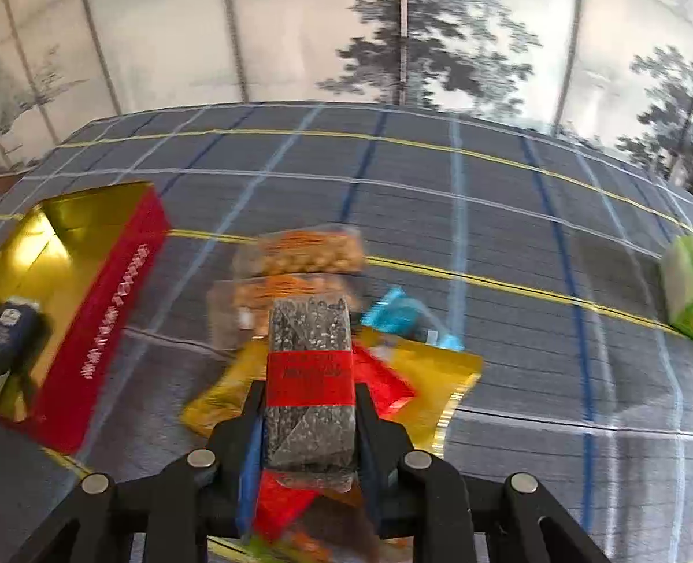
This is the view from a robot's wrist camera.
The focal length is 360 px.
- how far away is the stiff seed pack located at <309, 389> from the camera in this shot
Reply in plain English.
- The estimated depth of the stiff seed pack located at <309, 389> from the camera is 10.3 cm.
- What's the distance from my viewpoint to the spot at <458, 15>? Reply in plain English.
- Relative to the camera, the spot at <458, 15> sits at a depth of 69.0 cm.
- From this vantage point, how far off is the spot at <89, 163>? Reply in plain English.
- The depth of the spot at <89, 163> is 43.4 cm.
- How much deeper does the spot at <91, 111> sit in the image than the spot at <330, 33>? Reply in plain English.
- Subtracting the depth of the spot at <330, 33> from that of the spot at <91, 111> gives 20.5 cm.
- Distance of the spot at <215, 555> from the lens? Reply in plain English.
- The z-distance from the camera to the spot at <215, 555> is 13.2 cm.
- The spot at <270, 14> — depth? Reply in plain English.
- Relative to the camera, the spot at <270, 14> sits at a depth of 77.4 cm.
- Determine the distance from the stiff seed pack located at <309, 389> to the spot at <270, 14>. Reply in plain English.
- The distance separating the stiff seed pack located at <309, 389> and the spot at <270, 14> is roughly 104.7 cm.
